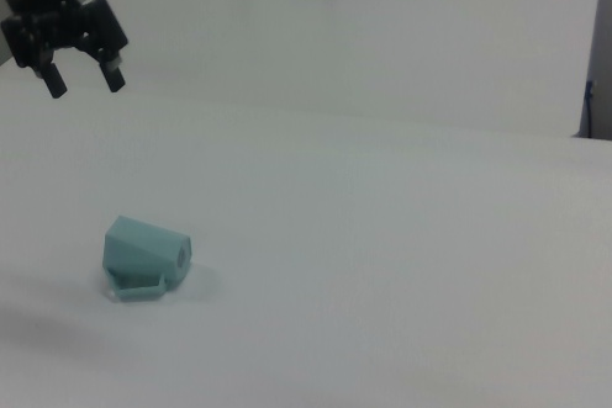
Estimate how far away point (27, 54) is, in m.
0.866
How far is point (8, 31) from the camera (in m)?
0.844
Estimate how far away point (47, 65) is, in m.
0.863
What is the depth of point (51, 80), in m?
0.865
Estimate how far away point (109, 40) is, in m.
0.780
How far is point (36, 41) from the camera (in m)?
0.824
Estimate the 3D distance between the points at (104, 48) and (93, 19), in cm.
3.4
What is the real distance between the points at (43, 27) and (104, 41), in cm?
7.9
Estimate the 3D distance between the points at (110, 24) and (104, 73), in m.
0.057
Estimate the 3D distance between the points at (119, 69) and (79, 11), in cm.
7.5
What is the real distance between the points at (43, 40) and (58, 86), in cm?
6.8
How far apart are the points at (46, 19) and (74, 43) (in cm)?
4.3
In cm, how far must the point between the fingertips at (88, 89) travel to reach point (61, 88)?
4.3
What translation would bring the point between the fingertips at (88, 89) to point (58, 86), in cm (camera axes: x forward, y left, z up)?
2.0, 3.8, 0.5
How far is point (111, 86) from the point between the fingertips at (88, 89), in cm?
4.9
